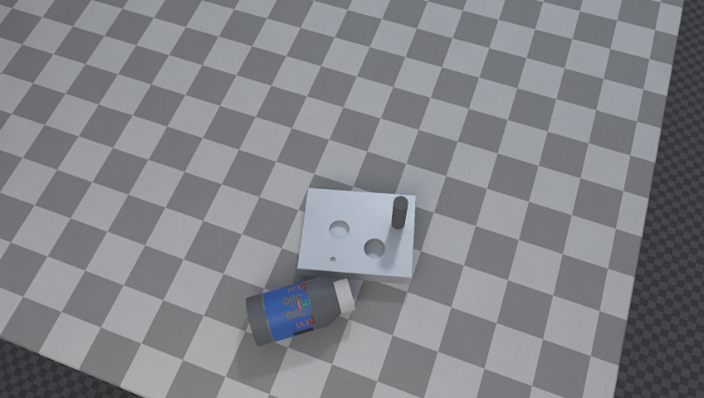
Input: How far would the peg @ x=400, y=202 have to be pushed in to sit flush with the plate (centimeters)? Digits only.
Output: 5.0
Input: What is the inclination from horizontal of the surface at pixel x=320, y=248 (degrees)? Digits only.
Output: 0
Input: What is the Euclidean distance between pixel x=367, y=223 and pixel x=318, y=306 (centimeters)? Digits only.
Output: 9.8
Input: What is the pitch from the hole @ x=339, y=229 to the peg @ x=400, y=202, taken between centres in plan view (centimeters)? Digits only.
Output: 5.7
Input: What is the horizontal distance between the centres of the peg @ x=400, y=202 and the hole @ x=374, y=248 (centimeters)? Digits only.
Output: 3.5
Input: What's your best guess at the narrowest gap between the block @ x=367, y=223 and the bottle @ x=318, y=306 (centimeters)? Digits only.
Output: 0.6
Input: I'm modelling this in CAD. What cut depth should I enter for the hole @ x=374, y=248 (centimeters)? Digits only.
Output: 1.4
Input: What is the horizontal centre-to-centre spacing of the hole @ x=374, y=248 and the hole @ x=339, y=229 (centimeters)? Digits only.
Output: 3.9
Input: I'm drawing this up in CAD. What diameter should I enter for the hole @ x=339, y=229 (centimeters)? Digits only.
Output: 2.0
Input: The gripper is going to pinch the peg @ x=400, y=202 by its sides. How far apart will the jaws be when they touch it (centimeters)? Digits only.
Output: 1.3
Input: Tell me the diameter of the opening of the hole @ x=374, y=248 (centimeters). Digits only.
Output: 2.0
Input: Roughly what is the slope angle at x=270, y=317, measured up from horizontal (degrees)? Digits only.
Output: 15
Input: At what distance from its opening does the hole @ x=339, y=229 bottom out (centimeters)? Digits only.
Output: 0.6
